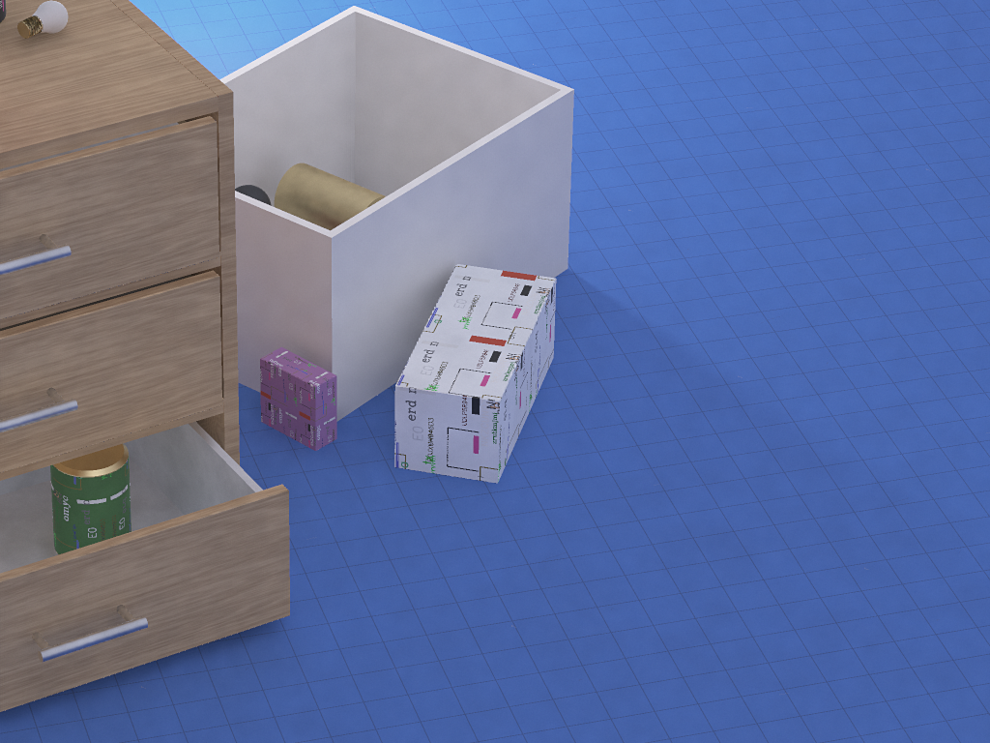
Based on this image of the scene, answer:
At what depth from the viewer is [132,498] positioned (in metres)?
3.816

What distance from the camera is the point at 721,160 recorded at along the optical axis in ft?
14.590

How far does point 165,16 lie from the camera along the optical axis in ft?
15.474

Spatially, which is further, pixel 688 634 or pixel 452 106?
pixel 452 106

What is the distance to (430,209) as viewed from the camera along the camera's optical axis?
156.54 inches

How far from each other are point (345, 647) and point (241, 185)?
2.395 ft

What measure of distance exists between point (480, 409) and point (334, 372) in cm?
17.9

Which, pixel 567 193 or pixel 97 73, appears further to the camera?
pixel 567 193

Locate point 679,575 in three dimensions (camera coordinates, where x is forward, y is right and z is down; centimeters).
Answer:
(375.8, 17.7, 19.6)

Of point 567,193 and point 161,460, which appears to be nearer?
point 161,460

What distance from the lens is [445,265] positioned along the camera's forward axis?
403.5 centimetres

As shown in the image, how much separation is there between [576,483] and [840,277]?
19.74 inches

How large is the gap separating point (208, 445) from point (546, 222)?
619mm

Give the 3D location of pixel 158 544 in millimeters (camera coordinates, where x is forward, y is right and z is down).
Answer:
(3531, -304, 156)

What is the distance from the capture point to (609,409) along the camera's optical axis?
4002mm

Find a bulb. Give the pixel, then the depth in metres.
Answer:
(44, 19), 3.579 metres

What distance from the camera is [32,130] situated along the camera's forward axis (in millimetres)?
3446

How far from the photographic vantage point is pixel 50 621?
11.506ft
